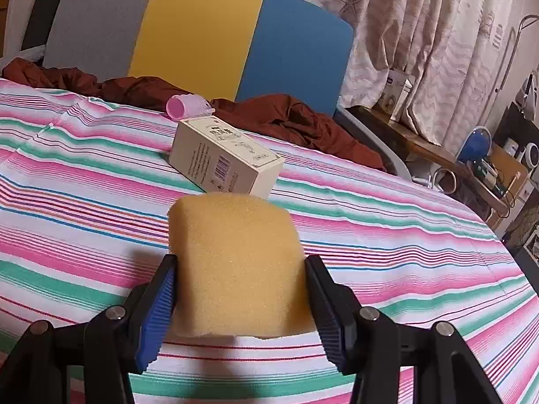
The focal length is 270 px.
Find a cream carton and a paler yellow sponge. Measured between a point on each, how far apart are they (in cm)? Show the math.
Cream carton: pixel (225, 155), depth ≈ 23.2 cm
Paler yellow sponge: pixel (235, 268), depth ≈ 10.5 cm
Difference across the image ≈ 6.1 cm
Depth difference = 23.2 − 10.5 = 12.7 cm
Total distance = √(difference across the image² + depth difference²) = √(6.1² + 12.7²) = 14.1 cm
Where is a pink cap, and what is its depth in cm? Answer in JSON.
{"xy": [185, 104], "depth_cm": 36.3}
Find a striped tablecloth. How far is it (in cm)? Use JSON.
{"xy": [26, 214], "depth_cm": 15.8}
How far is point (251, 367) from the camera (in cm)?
12.7
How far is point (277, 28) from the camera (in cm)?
81.9
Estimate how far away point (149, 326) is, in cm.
7.6
